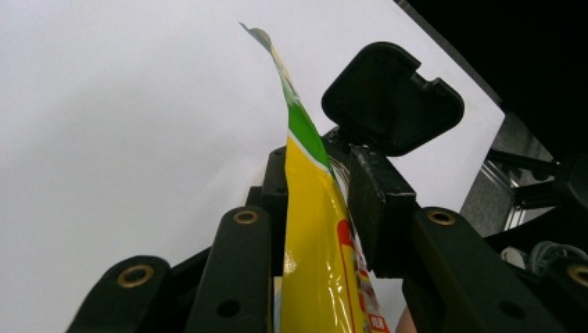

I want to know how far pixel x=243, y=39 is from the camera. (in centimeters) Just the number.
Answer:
31.6
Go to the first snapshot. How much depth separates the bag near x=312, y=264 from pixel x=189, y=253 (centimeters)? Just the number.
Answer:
16.3
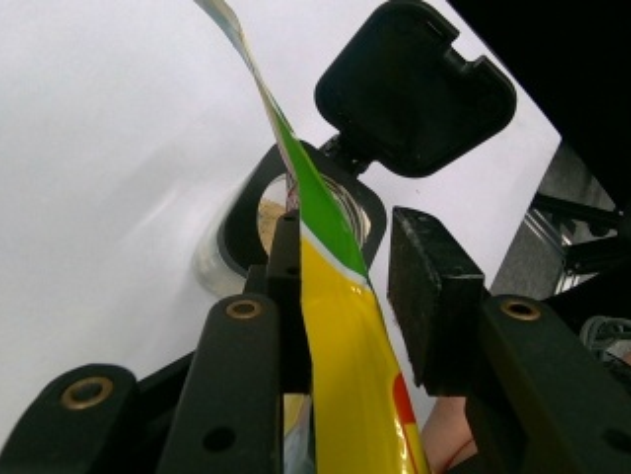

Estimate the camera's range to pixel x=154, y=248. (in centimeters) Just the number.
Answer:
25.2
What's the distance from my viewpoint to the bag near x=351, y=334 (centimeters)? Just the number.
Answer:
7.7
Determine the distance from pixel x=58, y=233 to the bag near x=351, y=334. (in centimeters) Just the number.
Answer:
21.3
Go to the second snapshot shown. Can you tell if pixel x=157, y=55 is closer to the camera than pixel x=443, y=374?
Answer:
No.
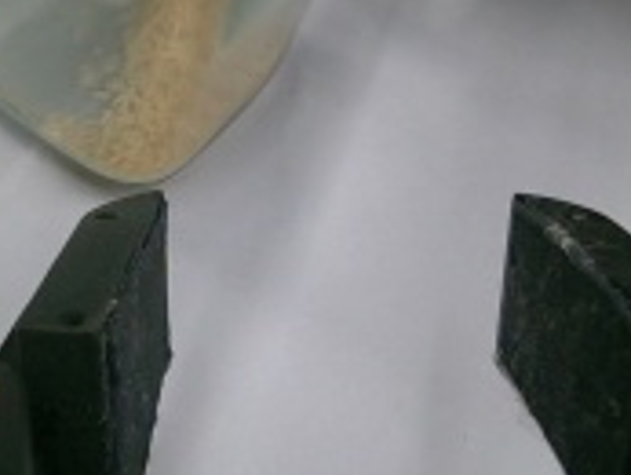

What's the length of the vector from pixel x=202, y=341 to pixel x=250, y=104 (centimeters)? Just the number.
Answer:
6.5
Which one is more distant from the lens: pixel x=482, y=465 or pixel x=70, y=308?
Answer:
pixel x=482, y=465
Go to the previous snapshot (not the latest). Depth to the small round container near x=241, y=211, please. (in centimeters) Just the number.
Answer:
19.5
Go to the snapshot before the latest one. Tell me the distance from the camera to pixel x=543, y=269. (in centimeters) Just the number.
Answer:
140.7
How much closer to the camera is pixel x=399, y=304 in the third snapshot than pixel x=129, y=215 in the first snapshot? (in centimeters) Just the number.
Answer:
5.1
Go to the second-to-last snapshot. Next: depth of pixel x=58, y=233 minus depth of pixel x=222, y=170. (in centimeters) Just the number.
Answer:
-5.0
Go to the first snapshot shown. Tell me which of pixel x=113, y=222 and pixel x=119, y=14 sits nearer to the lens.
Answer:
pixel x=113, y=222
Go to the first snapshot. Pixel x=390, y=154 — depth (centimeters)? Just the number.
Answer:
22.2
